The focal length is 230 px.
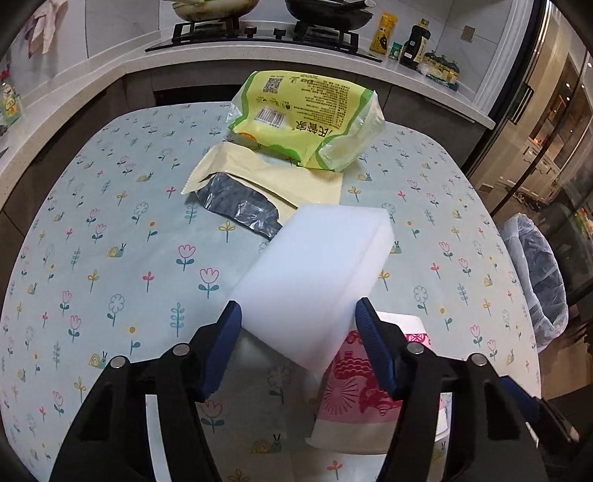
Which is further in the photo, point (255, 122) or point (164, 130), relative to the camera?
point (164, 130)

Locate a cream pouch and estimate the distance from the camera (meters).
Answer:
(258,174), 0.202 meters

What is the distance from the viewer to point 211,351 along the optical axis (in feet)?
0.24

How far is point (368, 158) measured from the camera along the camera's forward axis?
0.941 feet

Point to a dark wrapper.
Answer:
(238, 205)

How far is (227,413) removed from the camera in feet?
0.37

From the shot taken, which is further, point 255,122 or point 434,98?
point 434,98

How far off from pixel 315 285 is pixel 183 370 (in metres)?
0.08

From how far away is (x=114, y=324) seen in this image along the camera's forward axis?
13.0 cm

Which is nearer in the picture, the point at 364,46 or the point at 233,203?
the point at 233,203

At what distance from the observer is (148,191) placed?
0.21 m

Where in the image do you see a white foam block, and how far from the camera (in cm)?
[319, 276], 12.5 cm

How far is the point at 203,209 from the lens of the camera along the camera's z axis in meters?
0.20

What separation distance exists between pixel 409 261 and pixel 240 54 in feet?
2.00

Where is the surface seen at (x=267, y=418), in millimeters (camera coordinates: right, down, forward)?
(-19, 113, 116)

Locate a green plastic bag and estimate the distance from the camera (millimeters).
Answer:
(306, 117), 209 millimeters

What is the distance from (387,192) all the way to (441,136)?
0.72 meters

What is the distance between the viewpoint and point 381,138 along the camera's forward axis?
0.33 meters

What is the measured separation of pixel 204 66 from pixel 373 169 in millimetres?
546

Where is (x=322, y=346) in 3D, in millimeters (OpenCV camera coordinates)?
(14, 54, 111)

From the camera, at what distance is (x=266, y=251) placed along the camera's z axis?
14.9 centimetres

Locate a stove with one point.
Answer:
(265, 35)
